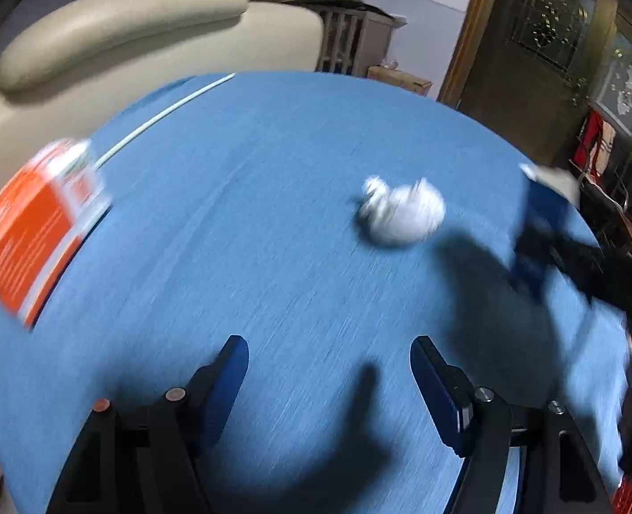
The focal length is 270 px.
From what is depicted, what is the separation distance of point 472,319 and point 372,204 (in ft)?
0.362

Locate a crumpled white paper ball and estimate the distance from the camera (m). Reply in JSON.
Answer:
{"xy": [402, 213], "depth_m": 0.173}

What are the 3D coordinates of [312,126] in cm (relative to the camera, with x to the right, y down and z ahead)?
(-0.6, -16.3, 31.3)

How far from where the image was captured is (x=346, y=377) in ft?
0.443

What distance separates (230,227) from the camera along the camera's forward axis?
19.2 cm

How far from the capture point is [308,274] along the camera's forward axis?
0.572ft

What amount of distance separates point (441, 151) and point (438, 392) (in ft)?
1.106

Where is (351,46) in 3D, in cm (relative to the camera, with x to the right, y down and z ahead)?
(22.8, -145.7, 146.2)

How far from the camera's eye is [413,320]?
0.161 meters

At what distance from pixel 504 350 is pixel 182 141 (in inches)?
14.45

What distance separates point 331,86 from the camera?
0.446 meters

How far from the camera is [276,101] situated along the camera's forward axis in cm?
36.0

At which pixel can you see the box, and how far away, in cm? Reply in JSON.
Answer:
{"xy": [544, 204], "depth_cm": 11.9}

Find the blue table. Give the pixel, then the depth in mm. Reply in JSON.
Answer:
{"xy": [262, 231], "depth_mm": 193}

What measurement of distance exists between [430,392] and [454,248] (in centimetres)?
15.5

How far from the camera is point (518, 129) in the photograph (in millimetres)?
1628

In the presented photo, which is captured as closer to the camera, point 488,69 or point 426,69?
point 488,69

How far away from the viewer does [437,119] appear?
0.420 m

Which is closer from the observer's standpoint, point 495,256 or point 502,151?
point 495,256

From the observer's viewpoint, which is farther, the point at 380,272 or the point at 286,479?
the point at 380,272
